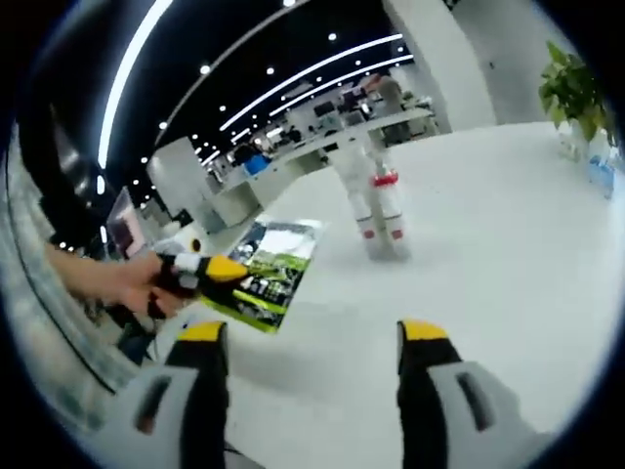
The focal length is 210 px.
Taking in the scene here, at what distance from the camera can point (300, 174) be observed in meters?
2.907

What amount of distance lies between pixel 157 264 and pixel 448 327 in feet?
1.246

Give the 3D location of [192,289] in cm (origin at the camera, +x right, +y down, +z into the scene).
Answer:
(-15.9, 7.6, 23.1)

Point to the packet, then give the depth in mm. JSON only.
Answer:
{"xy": [269, 272], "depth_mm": 217}

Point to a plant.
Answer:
[574,93]

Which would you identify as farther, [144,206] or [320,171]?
[144,206]

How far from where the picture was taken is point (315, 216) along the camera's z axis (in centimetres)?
60.0

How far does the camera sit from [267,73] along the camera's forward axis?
3.415 metres

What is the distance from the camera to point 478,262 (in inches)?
8.58

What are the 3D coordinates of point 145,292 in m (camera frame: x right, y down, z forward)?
(-0.243, 0.087, 0.213)

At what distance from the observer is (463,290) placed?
0.201 meters

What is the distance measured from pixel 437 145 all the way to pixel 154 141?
4.874 m

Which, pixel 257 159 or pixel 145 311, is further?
pixel 257 159

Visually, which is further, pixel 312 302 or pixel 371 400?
pixel 312 302

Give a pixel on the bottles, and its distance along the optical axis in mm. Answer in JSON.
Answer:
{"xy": [376, 200], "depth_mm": 293}

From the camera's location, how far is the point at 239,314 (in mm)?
193

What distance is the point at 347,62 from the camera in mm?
3983

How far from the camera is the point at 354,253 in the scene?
1.232 feet

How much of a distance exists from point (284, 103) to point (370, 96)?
266.5 centimetres

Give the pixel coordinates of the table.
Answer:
(508, 254)

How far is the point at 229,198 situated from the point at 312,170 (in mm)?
1626
